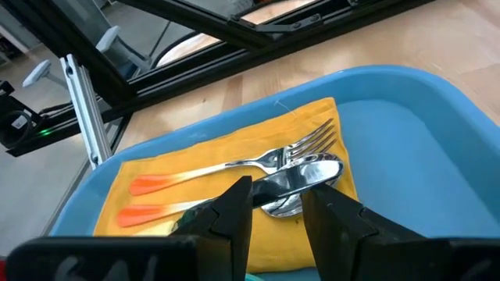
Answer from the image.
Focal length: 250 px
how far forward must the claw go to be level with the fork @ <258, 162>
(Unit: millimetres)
About 87 mm.

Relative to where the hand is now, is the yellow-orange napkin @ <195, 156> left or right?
Left.

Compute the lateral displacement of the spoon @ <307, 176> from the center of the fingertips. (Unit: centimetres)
Right: 1.1 cm.

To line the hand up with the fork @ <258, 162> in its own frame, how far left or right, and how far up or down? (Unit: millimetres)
Left: 5 mm / down: 30 mm.

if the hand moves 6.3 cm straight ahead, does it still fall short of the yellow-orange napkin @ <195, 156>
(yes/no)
Yes.

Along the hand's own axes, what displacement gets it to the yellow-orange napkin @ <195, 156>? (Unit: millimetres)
Left: 63 mm / down: 40 mm / forward: 122 mm.

